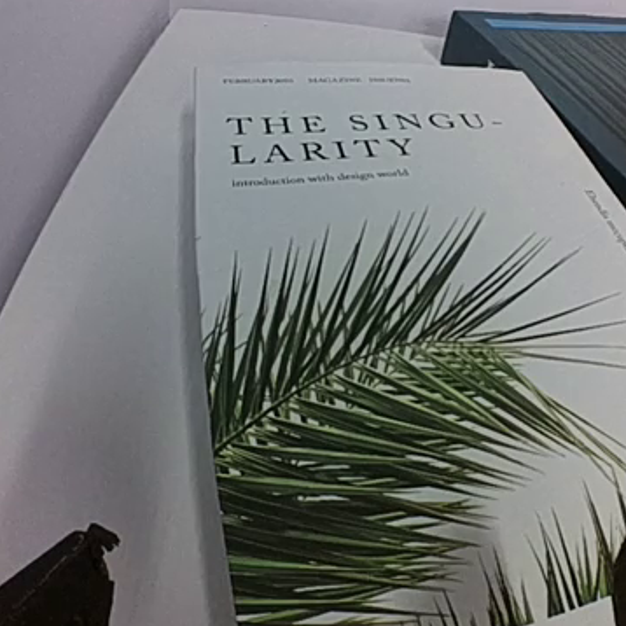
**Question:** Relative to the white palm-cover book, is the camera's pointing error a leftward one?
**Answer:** yes

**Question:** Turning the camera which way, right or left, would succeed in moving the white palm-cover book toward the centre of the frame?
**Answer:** right

